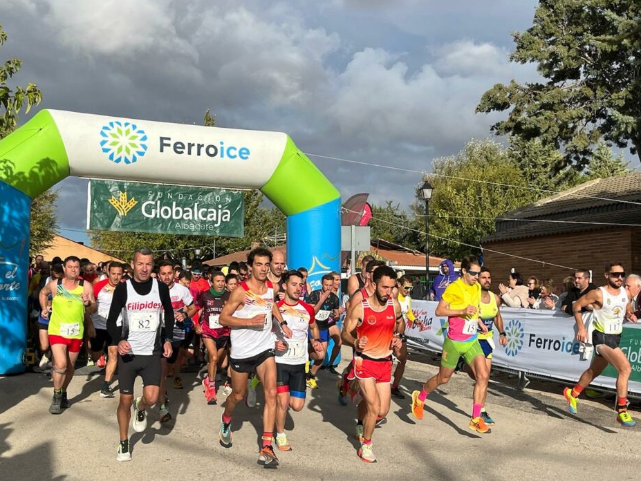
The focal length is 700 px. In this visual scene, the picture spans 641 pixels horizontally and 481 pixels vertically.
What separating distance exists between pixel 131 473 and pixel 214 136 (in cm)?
770

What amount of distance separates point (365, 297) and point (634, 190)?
2096 centimetres

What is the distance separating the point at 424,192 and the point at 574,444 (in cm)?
1283

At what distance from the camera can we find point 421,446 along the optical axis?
6850mm

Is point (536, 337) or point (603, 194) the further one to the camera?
point (603, 194)

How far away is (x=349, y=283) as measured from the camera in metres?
9.22

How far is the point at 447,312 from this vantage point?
24.9ft

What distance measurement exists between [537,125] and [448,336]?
1268 centimetres

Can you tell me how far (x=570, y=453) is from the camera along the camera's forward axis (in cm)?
664

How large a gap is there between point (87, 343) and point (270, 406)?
711cm

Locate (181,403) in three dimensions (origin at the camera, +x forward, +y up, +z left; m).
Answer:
(8.87, -2.08, 1.77)

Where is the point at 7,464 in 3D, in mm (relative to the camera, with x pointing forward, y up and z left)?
(5911, -1916, 2676)

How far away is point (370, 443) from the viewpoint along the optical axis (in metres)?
6.38

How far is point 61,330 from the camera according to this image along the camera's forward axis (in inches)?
317

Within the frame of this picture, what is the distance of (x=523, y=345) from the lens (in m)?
10.8

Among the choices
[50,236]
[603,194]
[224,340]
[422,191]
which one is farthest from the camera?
[50,236]

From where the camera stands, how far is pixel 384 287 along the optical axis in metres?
6.29

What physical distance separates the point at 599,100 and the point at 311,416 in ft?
44.2

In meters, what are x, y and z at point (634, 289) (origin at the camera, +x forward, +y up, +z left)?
(8.45, -0.58, -3.74)

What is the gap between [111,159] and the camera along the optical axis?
1169 centimetres

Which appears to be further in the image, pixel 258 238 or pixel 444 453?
pixel 258 238

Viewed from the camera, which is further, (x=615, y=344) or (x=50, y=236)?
(x=50, y=236)

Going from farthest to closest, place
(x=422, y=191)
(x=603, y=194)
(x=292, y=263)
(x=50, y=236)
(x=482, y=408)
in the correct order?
(x=50, y=236) → (x=603, y=194) → (x=422, y=191) → (x=292, y=263) → (x=482, y=408)
